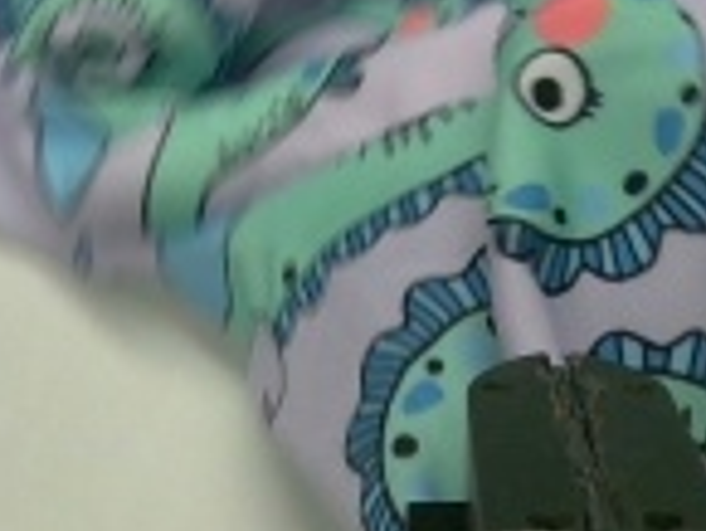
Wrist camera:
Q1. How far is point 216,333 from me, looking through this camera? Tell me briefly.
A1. Roughly 18.3 centimeters.

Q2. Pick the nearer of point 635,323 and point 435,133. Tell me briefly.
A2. Point 635,323, it seems.

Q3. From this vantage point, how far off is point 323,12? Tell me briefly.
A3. Depth: 22.8 centimeters.

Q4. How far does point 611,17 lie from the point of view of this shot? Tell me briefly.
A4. About 11.5 centimeters.

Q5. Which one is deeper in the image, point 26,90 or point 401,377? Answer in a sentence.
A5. That would be point 26,90.

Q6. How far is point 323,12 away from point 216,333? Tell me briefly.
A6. Around 8.0 centimeters.

